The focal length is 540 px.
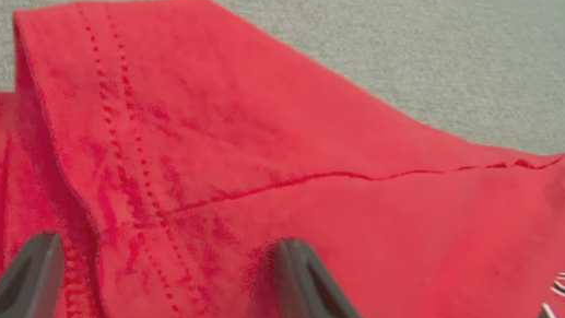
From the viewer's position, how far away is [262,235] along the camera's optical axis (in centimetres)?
10.5

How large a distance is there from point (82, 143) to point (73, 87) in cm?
1.1

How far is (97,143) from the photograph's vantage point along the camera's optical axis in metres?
0.098

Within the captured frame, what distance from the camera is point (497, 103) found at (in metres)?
0.294

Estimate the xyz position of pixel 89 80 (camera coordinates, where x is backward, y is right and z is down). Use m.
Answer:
(-0.098, -0.036, -0.015)

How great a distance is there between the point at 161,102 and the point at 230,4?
12.4 cm

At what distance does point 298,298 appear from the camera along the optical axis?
0.090 metres

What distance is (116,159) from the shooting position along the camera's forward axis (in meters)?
0.098

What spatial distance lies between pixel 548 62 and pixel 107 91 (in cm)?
32.6

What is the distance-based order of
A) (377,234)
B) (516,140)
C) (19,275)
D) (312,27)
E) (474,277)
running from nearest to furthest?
(19,275), (377,234), (474,277), (312,27), (516,140)

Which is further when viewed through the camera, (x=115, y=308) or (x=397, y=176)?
(x=397, y=176)

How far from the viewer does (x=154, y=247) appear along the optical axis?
9.7cm

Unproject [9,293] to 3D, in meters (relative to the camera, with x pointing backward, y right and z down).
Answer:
(-0.078, -0.044, 0.021)

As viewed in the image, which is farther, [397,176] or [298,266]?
[397,176]

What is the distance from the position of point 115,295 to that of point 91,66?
44mm

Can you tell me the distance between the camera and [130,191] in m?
0.098

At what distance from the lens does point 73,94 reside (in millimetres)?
97
